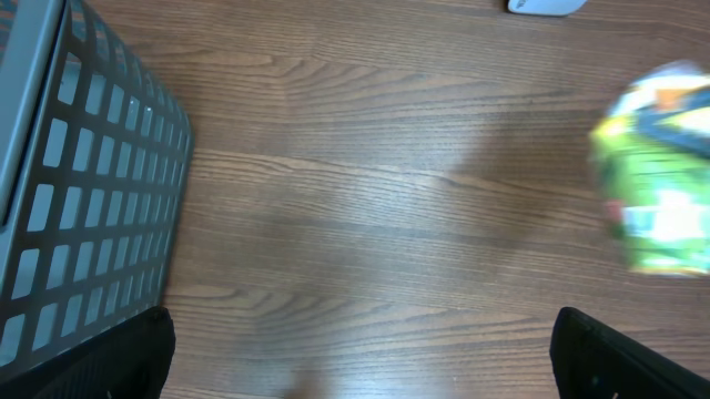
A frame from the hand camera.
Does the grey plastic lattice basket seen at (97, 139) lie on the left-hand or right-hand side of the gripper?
Left
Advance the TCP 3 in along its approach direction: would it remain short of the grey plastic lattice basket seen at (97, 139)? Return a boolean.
True
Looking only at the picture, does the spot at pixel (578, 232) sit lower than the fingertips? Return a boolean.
False
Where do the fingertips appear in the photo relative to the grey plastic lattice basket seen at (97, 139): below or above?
Below
